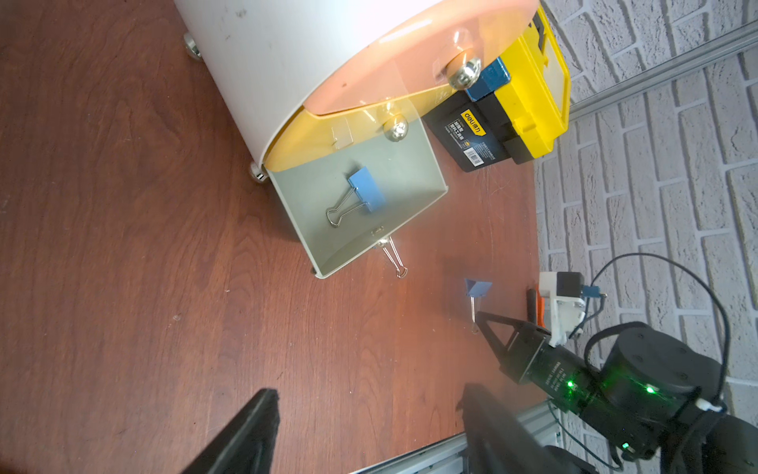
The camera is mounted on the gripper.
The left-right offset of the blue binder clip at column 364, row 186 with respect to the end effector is 12 mm to the left.
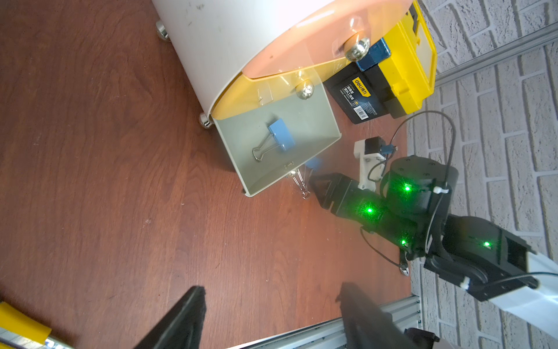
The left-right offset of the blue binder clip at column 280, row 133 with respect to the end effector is 9 mm to the right.
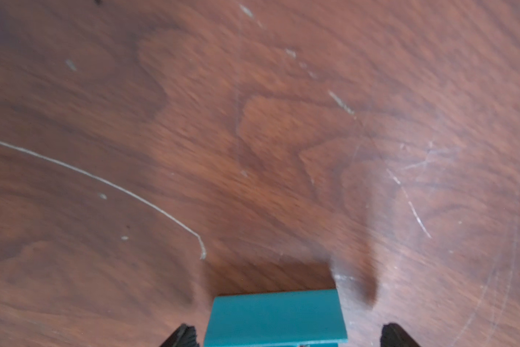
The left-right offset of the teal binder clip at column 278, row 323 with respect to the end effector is 5 mm to the left.
